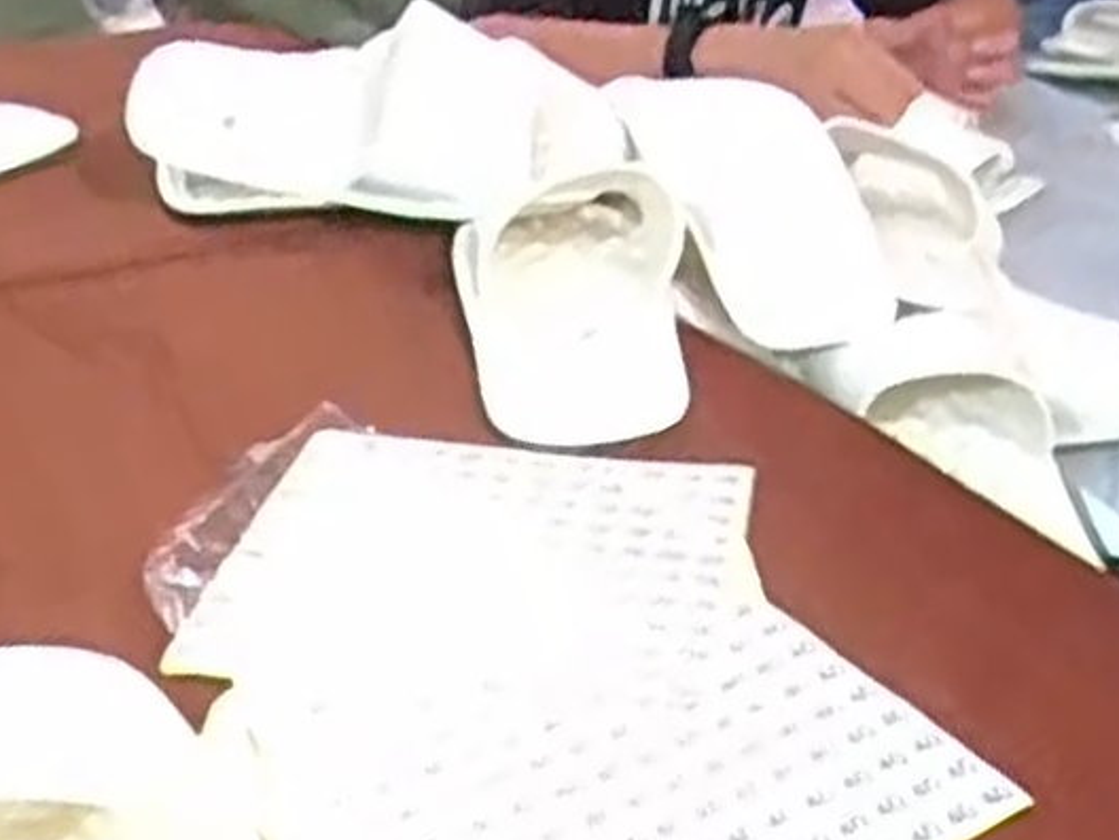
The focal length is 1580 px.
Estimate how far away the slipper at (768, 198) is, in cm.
77.9
